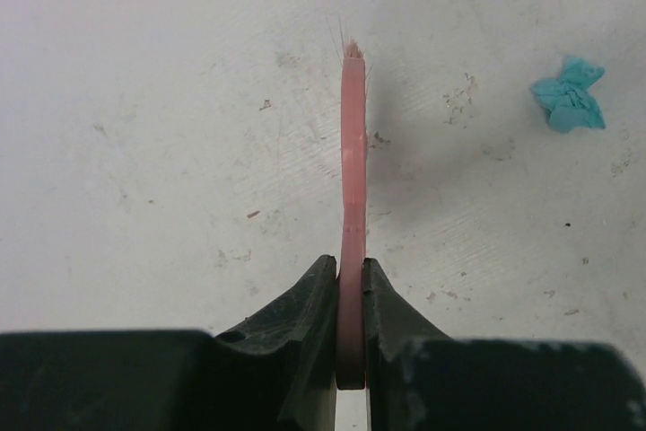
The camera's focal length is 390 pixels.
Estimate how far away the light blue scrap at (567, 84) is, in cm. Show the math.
True size ~ 5.3 cm
Opposite edges: (567, 57), (568, 132)
Size in pixels = sqrt((568 - 567)**2 + (132 - 57)**2) = 75 px
Depth = focal length * true size / size in pixels = 390 * 5.3 / 75 = 27.6 cm
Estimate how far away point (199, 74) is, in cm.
31.5
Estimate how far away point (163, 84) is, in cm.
32.2
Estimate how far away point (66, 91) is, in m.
0.336
